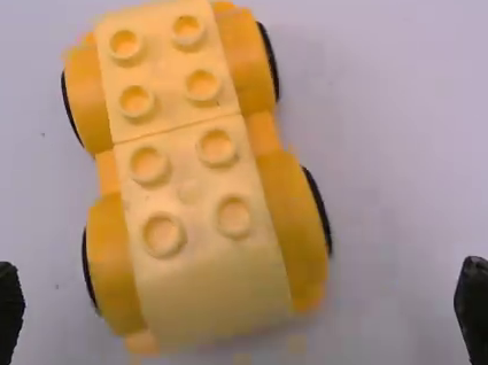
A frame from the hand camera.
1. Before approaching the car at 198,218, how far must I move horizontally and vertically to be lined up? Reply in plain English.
That's 0.9 centimetres left and 1.1 centimetres up.
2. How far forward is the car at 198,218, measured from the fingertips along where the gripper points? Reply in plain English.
It's 0.8 centimetres.
